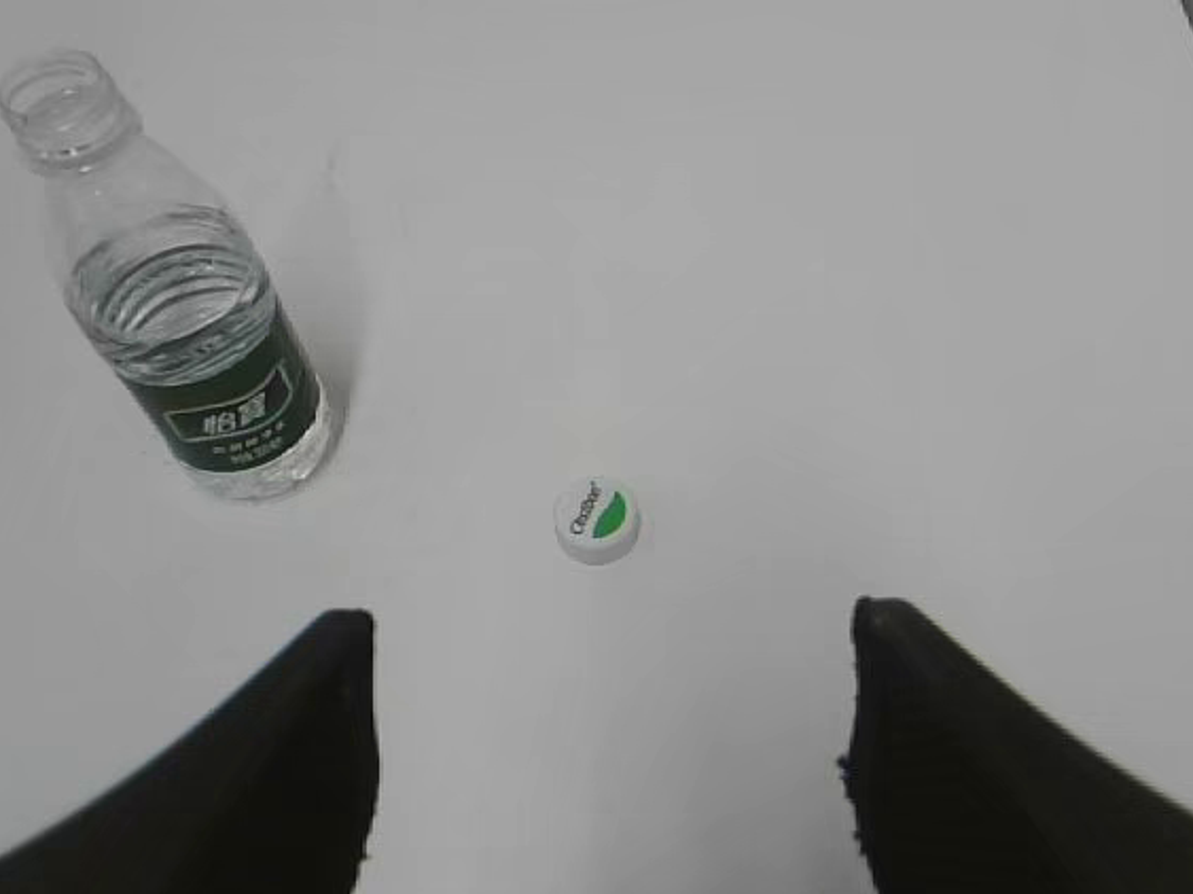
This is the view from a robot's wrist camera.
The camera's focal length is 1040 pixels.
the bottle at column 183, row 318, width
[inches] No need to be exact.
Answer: 2
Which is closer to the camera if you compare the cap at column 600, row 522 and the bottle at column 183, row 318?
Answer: bottle
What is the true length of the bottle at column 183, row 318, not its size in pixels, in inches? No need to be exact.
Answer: 7
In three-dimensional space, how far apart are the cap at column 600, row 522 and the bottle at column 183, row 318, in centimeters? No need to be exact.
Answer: 15
